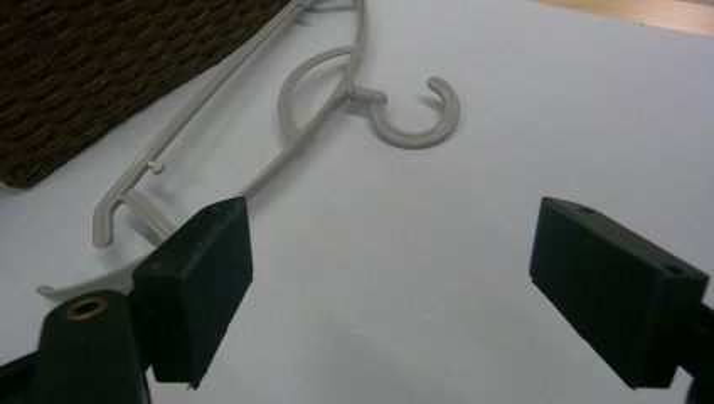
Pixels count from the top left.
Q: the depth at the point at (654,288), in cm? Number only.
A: 6.6
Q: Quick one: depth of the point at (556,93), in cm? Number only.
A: 28.0
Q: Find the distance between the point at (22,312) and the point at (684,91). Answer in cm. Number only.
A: 46.7
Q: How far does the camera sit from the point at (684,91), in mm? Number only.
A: 269
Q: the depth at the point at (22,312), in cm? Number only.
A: 21.5
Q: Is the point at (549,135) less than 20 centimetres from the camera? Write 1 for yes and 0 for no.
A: 0
